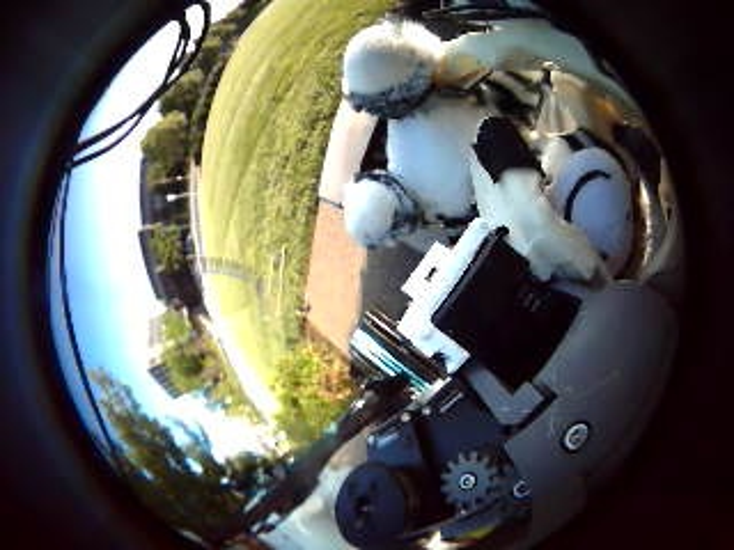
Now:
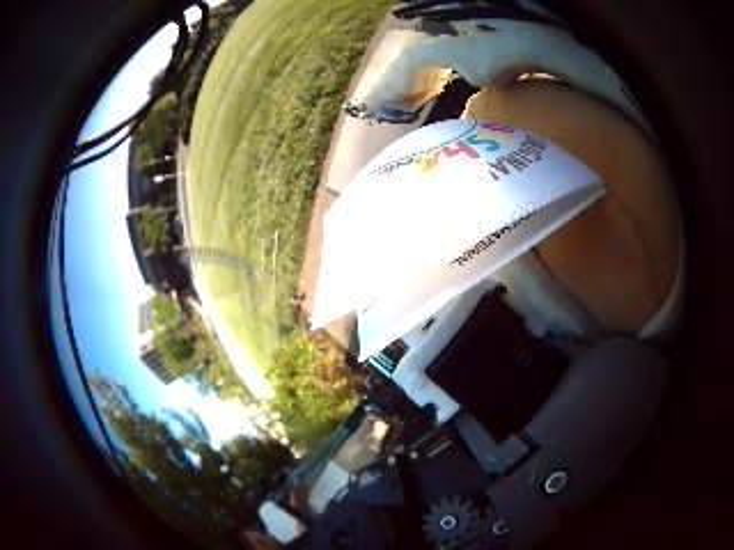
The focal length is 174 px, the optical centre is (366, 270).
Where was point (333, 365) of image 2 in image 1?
[338, 377]
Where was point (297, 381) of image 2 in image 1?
[300, 391]
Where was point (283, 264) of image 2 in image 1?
[289, 277]
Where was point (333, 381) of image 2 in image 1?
[337, 392]
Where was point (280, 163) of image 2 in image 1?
[287, 182]
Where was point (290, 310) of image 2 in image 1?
[296, 322]
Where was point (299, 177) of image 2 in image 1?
[303, 194]
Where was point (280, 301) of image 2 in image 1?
[287, 313]
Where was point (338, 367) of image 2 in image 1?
[342, 379]
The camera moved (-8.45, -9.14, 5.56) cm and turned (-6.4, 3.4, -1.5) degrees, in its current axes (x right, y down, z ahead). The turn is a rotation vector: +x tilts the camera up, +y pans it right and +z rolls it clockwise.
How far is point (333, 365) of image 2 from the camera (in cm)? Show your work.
Match in image 1: (338, 377)
Lens distortion: too large to triangulate
Depth by eye: about 183.6 cm
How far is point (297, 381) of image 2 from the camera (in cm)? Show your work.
Match in image 1: (300, 391)
Lens distortion: too large to triangulate
Depth by eye: about 157.4 cm
